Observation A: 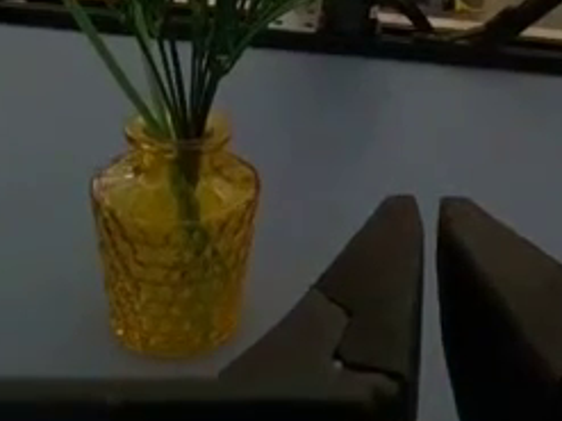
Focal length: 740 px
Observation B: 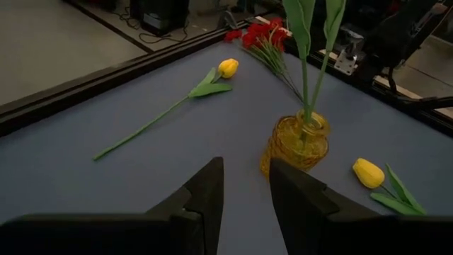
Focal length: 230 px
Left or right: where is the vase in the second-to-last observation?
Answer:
left
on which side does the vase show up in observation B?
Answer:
right
